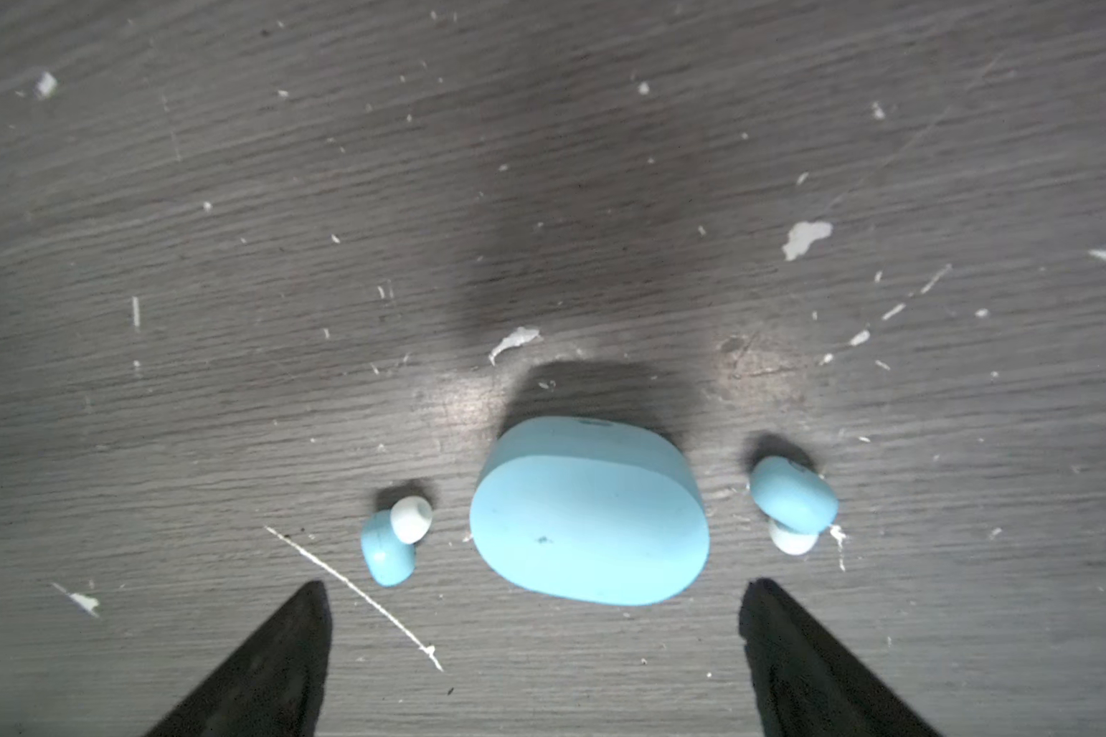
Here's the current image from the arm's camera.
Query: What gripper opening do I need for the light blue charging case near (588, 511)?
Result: 5.6 centimetres.
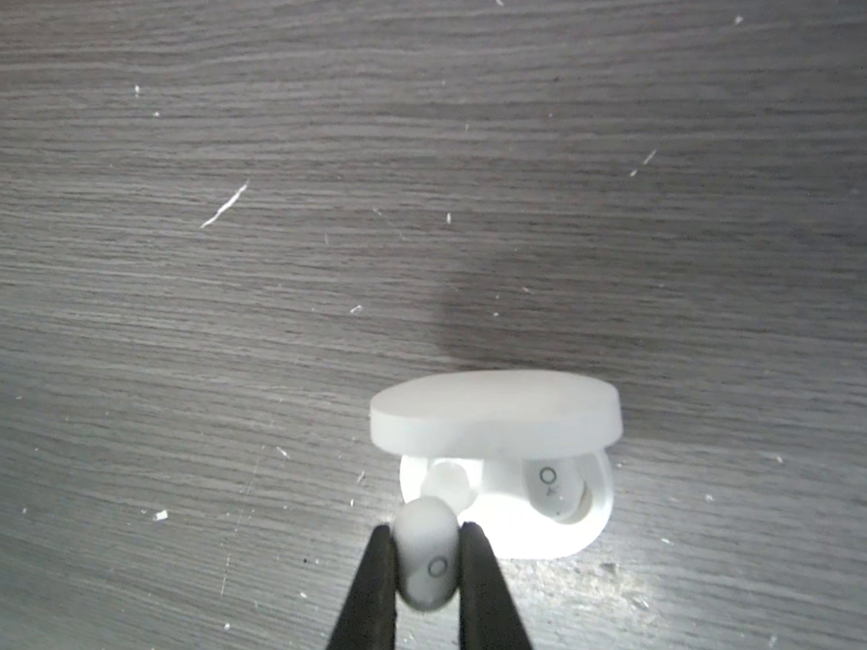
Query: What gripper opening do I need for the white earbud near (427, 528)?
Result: 1.1 centimetres.
